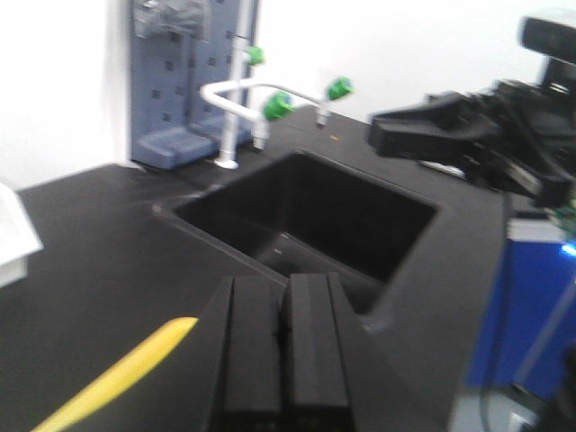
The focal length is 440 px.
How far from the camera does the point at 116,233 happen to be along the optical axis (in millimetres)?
722

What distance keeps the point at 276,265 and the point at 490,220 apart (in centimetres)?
51.6

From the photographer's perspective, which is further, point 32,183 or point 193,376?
point 32,183

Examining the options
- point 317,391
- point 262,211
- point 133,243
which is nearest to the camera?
point 317,391

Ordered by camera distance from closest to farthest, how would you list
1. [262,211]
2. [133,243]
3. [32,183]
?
[133,243], [32,183], [262,211]

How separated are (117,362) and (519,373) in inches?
57.95

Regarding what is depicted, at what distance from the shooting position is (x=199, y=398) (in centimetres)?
7.3

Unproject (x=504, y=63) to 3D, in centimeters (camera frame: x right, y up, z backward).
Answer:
(62.4, 37.3, -124.7)

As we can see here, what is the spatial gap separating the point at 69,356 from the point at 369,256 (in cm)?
80.7

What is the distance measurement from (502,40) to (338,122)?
0.50 metres

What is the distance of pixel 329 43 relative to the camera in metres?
1.50

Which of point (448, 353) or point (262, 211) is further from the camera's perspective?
point (262, 211)

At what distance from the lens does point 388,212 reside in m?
1.09

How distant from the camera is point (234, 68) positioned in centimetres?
90.9

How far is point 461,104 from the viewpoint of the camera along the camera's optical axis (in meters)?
0.32

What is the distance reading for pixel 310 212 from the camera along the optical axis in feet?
3.98

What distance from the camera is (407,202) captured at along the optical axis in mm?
1060

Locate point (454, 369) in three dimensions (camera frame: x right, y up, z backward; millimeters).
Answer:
(232, -228, -597)

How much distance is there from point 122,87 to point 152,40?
10.8cm

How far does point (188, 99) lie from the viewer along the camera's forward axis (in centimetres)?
101.5

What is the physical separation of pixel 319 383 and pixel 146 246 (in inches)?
26.17

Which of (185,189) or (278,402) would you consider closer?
(278,402)

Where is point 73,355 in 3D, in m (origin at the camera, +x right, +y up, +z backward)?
(-0.232, -0.177, -0.505)
